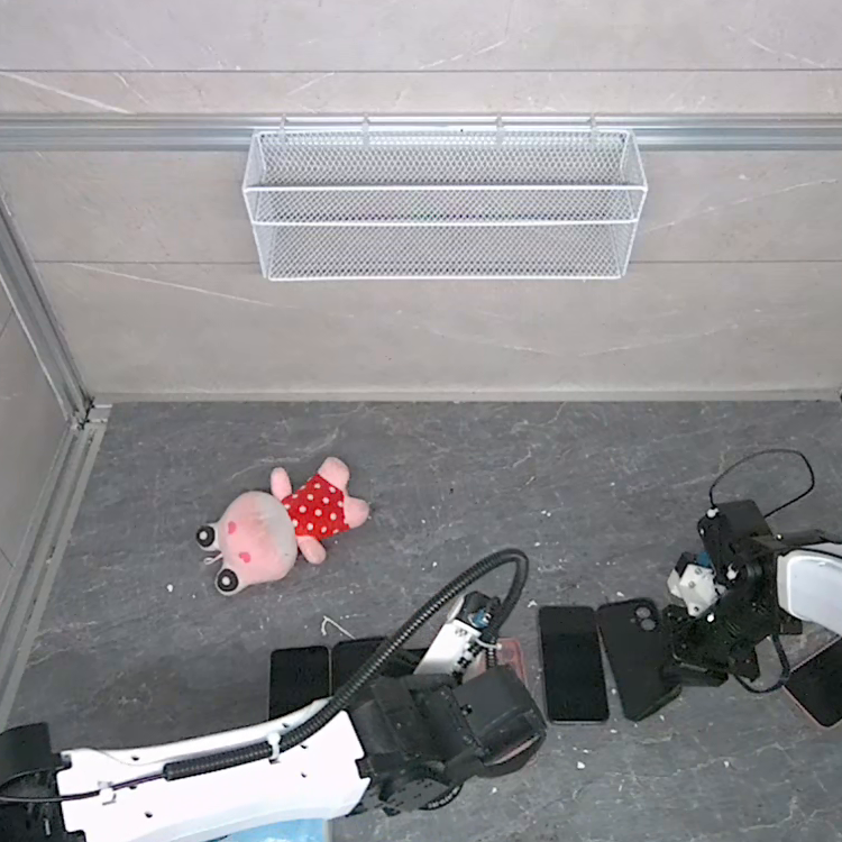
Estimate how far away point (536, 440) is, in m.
1.189
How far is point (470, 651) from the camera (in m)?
0.681
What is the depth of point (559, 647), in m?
0.975
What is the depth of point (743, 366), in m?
1.240
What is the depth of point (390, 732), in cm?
54.3
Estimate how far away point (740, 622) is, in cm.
78.7
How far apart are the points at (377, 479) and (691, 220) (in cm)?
53.2
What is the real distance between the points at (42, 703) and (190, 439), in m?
0.410
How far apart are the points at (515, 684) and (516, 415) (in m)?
0.674
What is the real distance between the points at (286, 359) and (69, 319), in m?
0.309
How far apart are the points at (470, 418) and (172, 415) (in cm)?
44.4
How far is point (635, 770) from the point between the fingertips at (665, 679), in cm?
10.9
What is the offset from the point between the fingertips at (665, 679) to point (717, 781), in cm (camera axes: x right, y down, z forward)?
4.1, 9.5, -5.5
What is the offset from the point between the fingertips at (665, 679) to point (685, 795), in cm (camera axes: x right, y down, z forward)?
0.3, 10.6, -6.4
